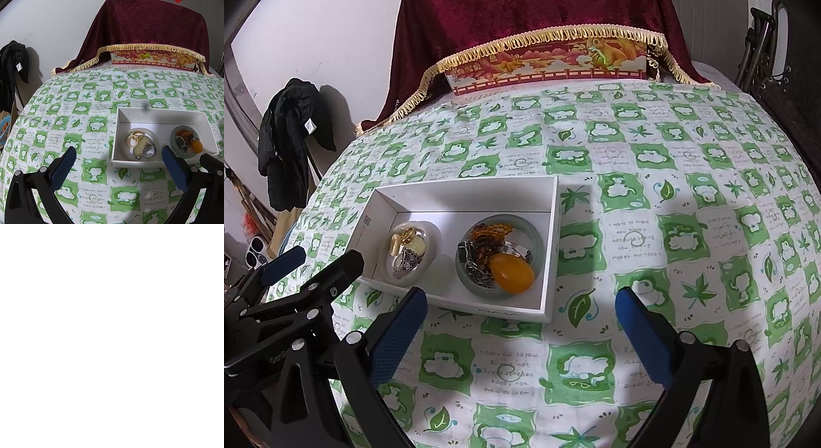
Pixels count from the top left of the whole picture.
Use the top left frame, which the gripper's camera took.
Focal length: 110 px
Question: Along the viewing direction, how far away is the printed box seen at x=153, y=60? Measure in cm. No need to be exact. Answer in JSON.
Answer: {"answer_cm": 40}

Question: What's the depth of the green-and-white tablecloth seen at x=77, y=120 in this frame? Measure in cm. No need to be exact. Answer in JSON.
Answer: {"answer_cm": 23}

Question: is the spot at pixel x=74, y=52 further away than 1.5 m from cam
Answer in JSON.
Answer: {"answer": false}

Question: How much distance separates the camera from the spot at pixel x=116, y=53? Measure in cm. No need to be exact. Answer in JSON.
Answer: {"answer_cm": 41}

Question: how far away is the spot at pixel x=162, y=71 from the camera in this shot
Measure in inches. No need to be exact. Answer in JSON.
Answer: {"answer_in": 14}

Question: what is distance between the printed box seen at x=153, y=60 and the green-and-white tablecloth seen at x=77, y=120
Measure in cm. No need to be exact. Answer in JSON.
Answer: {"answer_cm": 39}

